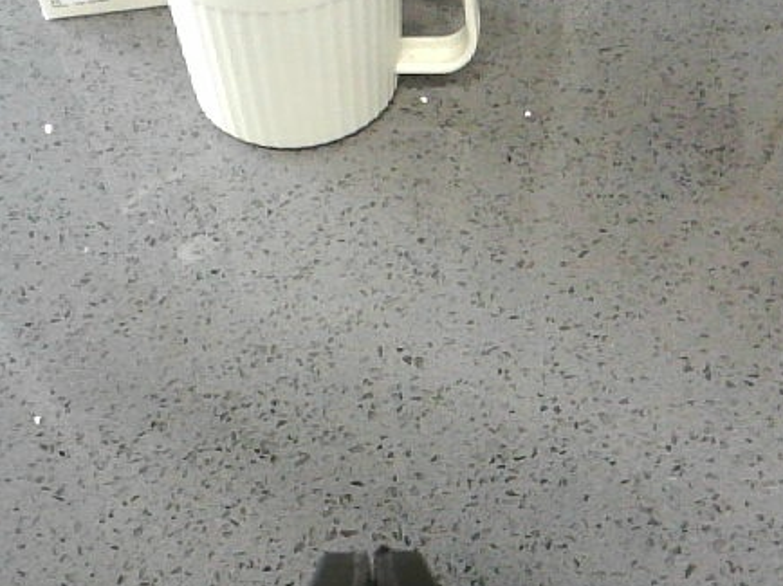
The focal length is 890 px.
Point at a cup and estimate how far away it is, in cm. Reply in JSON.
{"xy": [291, 67], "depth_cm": 28.3}
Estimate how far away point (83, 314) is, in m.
0.28
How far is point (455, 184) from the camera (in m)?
0.30
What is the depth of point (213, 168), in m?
0.31
